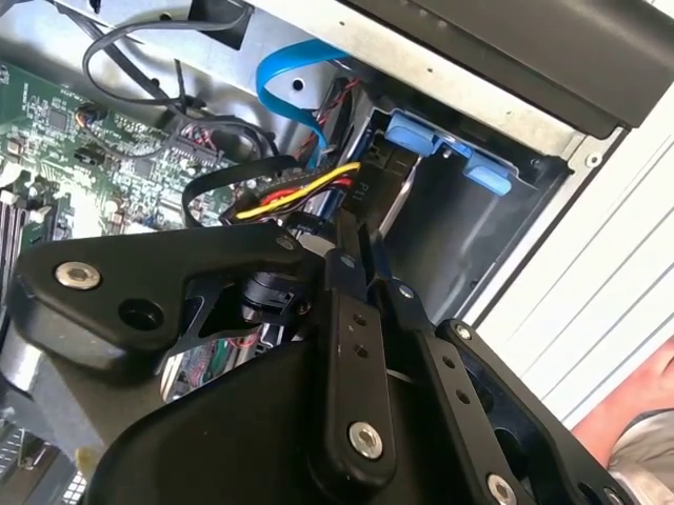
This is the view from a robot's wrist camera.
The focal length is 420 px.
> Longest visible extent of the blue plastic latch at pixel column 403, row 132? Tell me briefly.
Somewhere around 1.7 cm.
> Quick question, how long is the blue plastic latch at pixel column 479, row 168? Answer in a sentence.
It comes to about 1.8 cm.
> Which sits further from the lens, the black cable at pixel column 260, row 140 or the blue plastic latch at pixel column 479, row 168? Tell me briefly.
Farther: the black cable
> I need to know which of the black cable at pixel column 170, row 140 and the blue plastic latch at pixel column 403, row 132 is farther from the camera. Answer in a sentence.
The black cable is the farther one.
